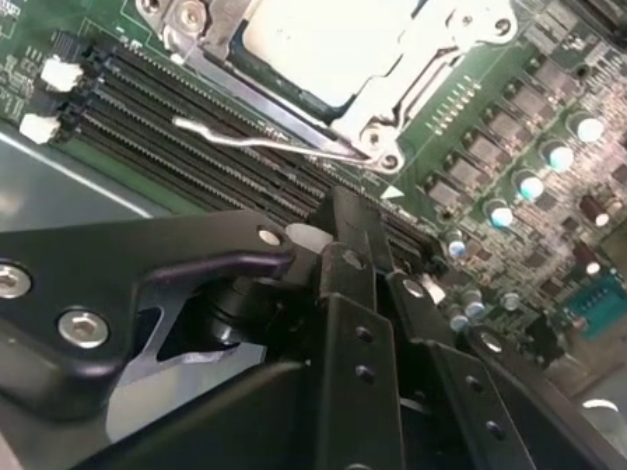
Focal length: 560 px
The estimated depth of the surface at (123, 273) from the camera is 8.2 centimeters.
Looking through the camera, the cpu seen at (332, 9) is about 16.7 centimeters away.
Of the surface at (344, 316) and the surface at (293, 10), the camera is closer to the surface at (344, 316).
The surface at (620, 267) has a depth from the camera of 20.8 centimeters.
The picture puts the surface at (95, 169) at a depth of 20.4 centimeters.
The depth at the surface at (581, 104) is 19.2 centimeters.
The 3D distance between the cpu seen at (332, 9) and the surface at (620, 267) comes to 14.2 centimeters.
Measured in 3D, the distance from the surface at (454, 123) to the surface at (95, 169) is 13.1 centimeters.
